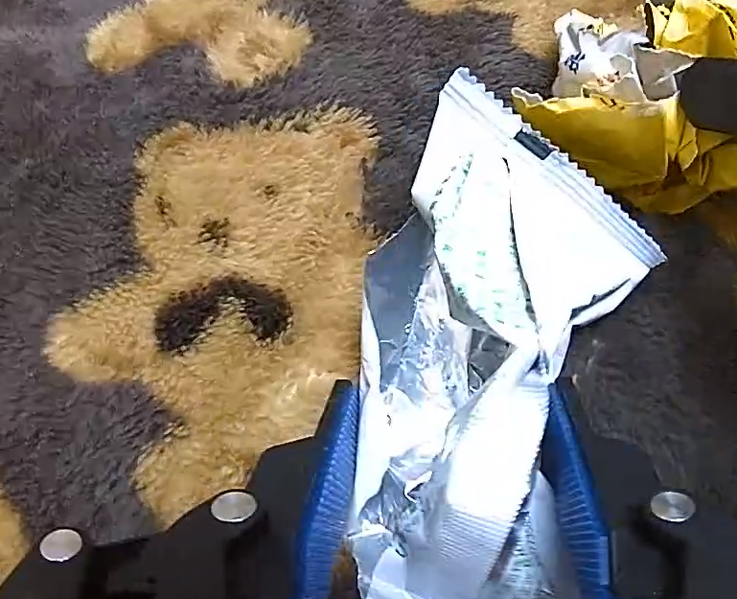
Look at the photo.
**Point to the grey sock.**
This image doesn't seem to have a grey sock in it.

**At which pixel can you see a yellow paper, and how far away, in millimetres?**
733,34, 114 mm

**Is the camera more than 70 mm away from the grey bear-pattern blanket at pixel 72,168?**
yes

